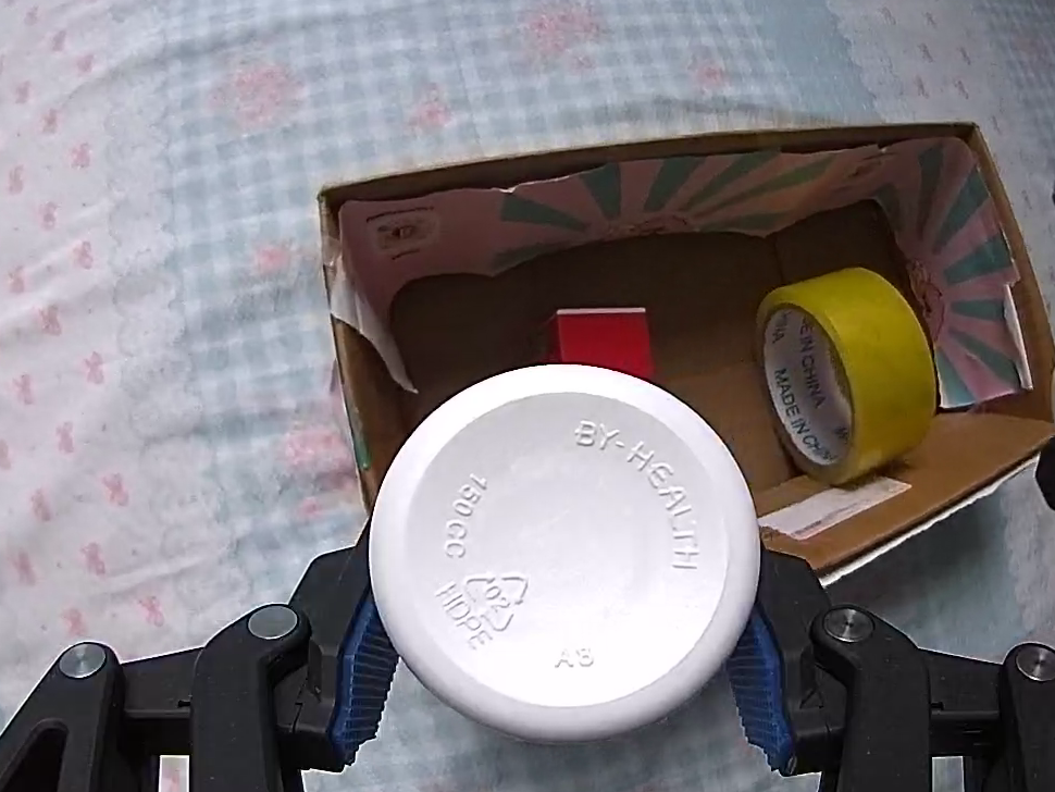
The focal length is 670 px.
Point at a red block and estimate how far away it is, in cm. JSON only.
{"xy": [600, 341], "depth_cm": 28.3}
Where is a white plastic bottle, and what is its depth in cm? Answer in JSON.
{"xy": [562, 553], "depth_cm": 8.1}
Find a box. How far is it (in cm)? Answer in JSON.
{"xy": [917, 510], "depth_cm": 23.9}
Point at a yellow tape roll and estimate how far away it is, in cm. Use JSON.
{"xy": [844, 370], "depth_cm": 25.5}
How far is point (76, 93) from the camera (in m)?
0.29
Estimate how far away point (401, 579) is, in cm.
8.0
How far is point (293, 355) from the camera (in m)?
0.29
